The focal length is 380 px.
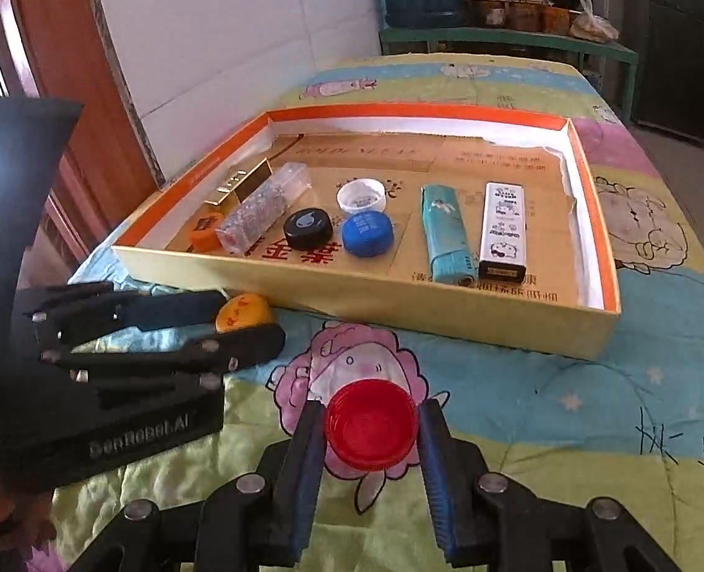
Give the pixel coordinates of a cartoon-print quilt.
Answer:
(656,407)

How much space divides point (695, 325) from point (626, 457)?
0.096 m

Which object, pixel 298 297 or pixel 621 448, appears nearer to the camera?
pixel 621 448

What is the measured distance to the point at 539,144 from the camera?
11.18 inches

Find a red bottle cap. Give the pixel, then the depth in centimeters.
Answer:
(373, 424), 11.3 centimeters

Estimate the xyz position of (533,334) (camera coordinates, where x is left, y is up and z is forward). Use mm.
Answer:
(-76, -20, 146)

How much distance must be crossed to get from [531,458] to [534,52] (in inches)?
79.10

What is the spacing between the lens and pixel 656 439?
0.110 m

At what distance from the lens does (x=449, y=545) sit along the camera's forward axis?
6.0 centimetres

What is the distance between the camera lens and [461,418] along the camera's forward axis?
0.139 metres

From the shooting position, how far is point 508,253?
18.2 cm

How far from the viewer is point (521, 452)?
124mm

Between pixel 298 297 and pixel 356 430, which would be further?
pixel 298 297

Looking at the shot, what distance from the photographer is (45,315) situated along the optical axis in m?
0.121

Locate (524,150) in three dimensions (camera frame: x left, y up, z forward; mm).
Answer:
(-144, 117, 284)

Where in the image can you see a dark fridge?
(681, 10)

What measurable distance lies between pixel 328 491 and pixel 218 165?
0.937ft

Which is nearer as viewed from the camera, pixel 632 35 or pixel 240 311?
pixel 240 311

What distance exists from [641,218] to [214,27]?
1.714 feet

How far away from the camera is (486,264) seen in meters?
0.183
